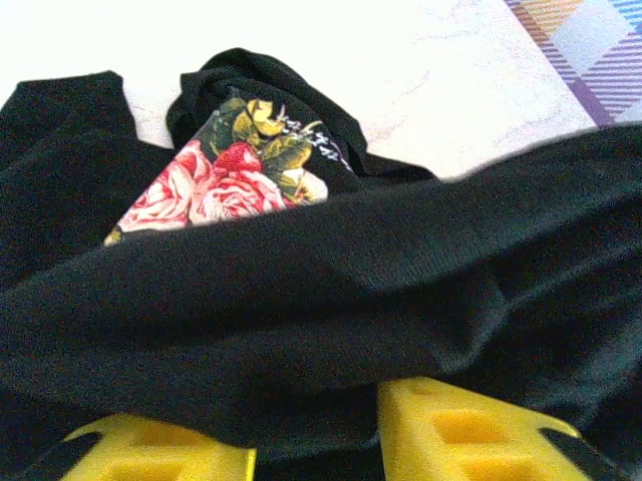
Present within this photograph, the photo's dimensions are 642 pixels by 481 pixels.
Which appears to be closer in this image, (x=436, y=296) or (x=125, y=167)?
(x=436, y=296)

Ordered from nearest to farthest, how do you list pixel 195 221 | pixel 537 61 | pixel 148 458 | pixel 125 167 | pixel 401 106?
pixel 148 458, pixel 195 221, pixel 125 167, pixel 401 106, pixel 537 61

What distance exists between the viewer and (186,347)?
0.069 meters

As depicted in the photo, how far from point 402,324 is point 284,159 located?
25.3cm

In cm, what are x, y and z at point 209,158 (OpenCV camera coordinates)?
(-7.3, -5.7, 27.2)

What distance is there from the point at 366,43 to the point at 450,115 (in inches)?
5.40

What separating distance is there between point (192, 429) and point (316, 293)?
0.101 feet

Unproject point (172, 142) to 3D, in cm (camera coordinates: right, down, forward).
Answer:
(-12.3, -8.5, 33.8)

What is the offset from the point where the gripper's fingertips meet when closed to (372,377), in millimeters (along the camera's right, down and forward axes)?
(10, -10, -20)

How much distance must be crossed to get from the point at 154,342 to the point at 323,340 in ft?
0.097

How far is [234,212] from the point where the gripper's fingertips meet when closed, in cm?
19.6

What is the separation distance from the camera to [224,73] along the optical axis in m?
0.342

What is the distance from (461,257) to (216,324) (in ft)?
0.148

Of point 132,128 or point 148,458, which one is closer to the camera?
point 148,458

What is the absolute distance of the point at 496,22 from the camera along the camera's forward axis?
0.597 metres

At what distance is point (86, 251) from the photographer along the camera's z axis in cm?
27.1

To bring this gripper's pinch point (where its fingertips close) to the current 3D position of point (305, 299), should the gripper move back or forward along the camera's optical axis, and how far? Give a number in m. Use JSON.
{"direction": "back", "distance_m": 0.023}

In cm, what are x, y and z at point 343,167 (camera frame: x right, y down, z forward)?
(2.3, -6.1, 32.4)

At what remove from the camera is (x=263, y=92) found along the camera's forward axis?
330mm

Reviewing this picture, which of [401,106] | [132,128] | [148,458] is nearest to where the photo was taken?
[148,458]

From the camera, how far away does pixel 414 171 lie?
38.8cm

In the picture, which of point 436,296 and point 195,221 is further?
point 195,221

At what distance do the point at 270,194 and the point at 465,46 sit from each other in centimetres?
42.3

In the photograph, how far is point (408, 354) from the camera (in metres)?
0.072

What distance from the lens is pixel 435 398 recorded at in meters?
0.074

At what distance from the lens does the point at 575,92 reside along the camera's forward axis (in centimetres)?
63.9

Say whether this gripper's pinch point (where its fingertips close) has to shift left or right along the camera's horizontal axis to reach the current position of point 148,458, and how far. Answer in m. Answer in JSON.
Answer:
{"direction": "left", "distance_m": 0.025}
